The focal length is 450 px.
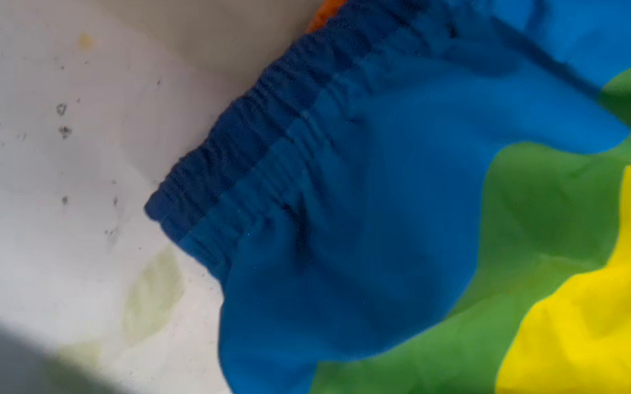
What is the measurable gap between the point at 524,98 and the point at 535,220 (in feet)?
0.121

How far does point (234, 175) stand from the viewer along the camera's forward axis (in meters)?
0.126

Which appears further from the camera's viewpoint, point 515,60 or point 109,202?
point 109,202

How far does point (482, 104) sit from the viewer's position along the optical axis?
4.89 inches

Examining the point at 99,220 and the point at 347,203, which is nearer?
the point at 347,203

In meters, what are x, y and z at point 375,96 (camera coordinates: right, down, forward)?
(0.017, -0.026, 0.123)

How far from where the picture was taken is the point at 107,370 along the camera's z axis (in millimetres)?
154

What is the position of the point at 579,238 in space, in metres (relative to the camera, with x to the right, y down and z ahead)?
(0.089, 0.013, 0.147)

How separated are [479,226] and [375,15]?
2.49 inches

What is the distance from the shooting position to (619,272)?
0.166 metres

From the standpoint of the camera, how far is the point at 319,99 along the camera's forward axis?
12.2cm

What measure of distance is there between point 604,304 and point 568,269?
3.5 centimetres

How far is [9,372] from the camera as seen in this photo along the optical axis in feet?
0.489

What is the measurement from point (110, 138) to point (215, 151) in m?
0.040

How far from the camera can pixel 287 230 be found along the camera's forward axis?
0.421ft

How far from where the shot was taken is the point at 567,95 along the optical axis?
0.128m

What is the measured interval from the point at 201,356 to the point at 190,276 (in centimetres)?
2.6

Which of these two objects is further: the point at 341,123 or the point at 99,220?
the point at 99,220

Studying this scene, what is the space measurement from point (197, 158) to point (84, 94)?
4.4 centimetres

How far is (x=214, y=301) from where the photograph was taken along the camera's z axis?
15.7 centimetres

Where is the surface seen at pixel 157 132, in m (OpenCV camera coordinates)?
(-0.050, -0.019, 0.148)
